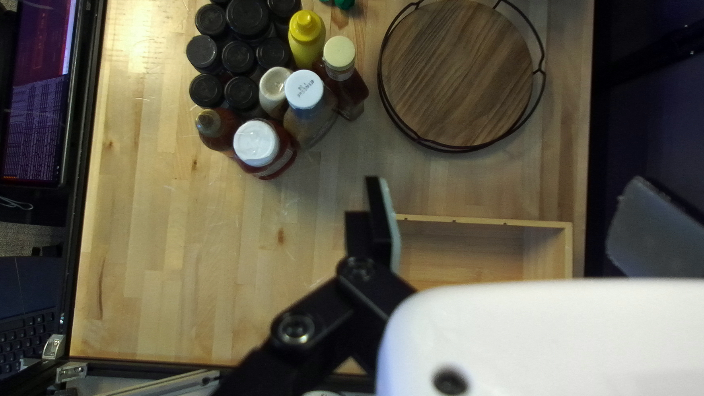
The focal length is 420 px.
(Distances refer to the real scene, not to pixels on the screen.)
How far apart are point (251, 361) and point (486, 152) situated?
0.608m

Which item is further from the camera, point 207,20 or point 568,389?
point 207,20

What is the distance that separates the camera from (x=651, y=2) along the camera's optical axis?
762 mm

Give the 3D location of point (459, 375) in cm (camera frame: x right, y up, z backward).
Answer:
(1.9, -3.1, -7.4)

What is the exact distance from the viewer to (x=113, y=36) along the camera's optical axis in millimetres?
634

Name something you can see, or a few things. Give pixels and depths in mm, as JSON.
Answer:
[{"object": "screen", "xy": [40, 82], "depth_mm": 652}]

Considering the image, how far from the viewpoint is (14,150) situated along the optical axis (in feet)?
2.212

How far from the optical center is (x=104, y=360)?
2.015 feet

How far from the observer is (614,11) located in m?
0.855

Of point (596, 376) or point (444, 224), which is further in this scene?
point (444, 224)

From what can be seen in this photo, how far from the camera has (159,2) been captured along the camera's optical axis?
2.094ft

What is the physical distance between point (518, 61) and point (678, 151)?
31.3cm

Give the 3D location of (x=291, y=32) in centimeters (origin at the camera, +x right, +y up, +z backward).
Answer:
(-7.5, 20.5, -50.6)

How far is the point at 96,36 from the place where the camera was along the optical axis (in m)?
0.628

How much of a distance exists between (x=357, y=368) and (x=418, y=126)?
374mm

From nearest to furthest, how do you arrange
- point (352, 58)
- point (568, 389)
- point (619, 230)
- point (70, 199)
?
1. point (568, 389)
2. point (619, 230)
3. point (352, 58)
4. point (70, 199)

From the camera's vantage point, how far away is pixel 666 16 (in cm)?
73.1

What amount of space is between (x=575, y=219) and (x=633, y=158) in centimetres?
24.4
